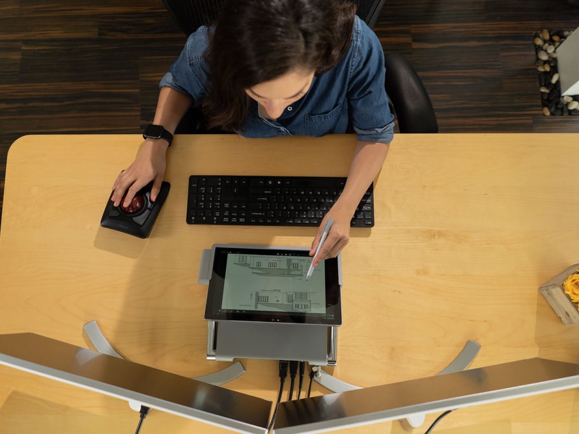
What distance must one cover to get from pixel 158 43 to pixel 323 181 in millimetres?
1314

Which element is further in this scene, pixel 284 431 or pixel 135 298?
pixel 135 298

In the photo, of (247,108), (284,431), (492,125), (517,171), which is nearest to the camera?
(284,431)

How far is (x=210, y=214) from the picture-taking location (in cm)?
102

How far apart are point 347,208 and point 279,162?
0.23 m

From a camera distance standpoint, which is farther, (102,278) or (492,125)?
(492,125)

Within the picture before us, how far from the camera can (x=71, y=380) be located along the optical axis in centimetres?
59

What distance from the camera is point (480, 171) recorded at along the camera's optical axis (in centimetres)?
104

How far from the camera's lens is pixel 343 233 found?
0.92 m

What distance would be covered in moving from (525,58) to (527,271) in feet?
4.24

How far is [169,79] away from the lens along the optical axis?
1.03 metres

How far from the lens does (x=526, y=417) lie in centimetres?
92

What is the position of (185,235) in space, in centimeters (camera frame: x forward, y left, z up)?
(102, 26, -5)

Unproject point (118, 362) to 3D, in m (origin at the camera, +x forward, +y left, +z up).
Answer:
(0.76, 0.33, -0.28)

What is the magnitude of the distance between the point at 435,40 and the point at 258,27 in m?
1.51

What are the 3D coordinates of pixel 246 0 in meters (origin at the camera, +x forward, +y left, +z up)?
(0.64, 0.07, 0.34)

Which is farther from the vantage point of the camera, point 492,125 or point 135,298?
point 492,125

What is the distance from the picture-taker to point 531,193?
3.38ft

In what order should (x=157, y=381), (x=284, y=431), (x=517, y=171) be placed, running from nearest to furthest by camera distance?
(x=284, y=431) < (x=157, y=381) < (x=517, y=171)

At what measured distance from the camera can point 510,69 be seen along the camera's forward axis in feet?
6.02

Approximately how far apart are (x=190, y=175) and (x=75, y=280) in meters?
0.39

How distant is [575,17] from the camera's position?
187cm

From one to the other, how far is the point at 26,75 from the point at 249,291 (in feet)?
5.65
